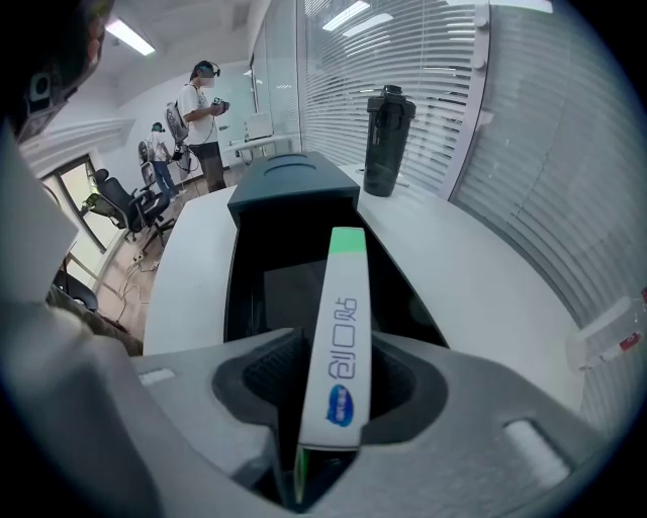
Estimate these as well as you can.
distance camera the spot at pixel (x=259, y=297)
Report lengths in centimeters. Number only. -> 14.6
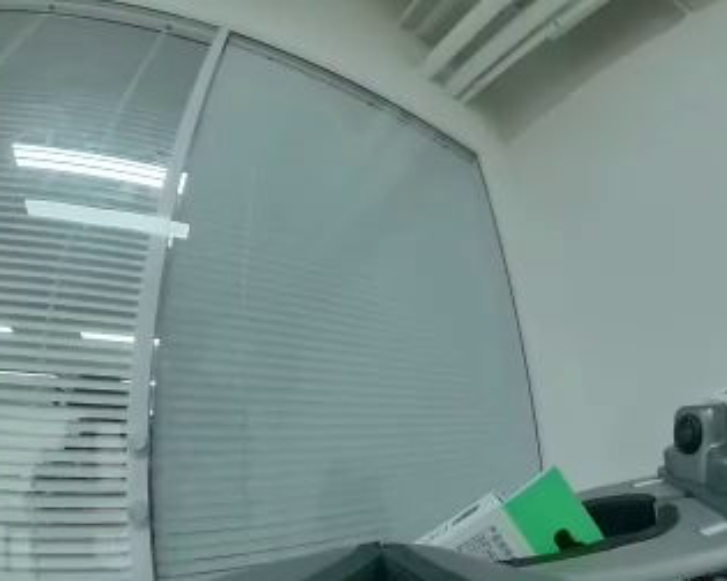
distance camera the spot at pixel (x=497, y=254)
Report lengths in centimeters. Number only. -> 131.8
